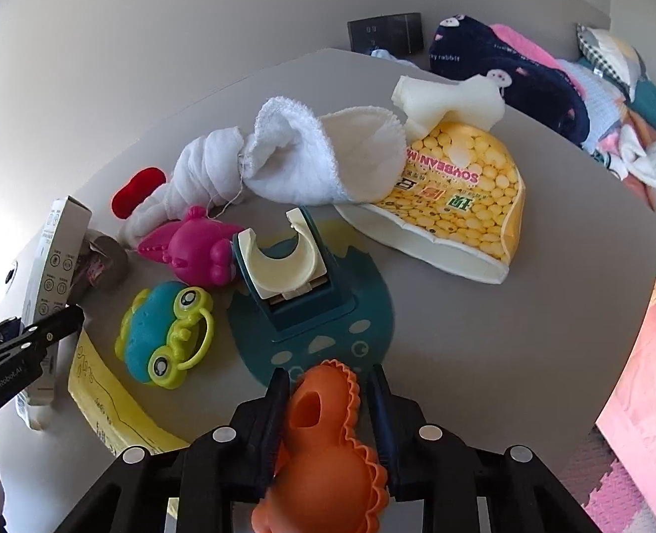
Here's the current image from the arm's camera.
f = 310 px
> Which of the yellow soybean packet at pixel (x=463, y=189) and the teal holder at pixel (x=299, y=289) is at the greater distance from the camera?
yellow soybean packet
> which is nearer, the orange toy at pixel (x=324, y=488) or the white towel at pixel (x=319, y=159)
orange toy
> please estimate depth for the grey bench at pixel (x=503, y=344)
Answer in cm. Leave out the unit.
12.3
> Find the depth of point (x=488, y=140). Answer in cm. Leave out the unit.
13.6
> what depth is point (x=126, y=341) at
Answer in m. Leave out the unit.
0.128
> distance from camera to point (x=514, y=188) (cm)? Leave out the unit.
13.9
